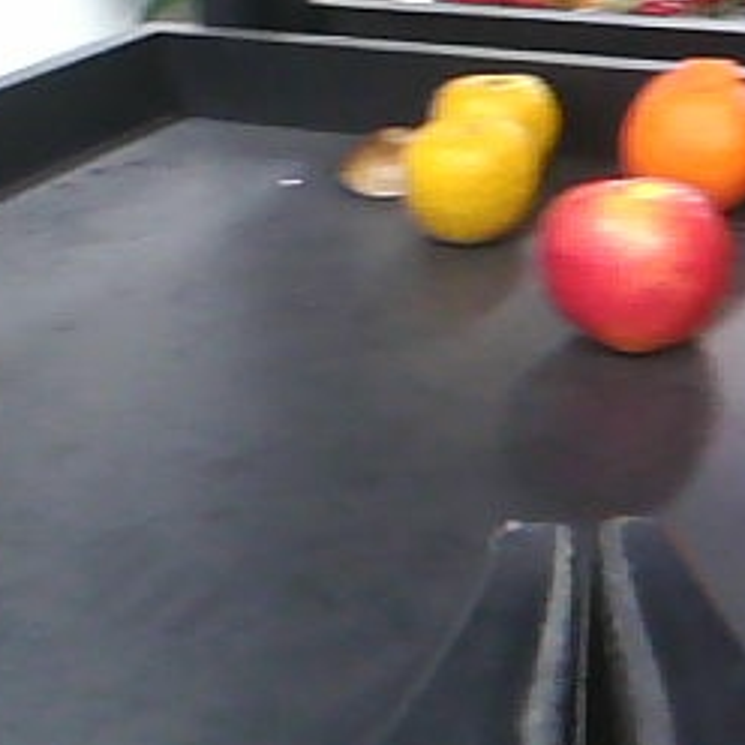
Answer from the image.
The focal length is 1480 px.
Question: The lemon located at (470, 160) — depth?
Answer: 88.6 cm

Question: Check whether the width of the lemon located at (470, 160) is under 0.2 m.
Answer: yep

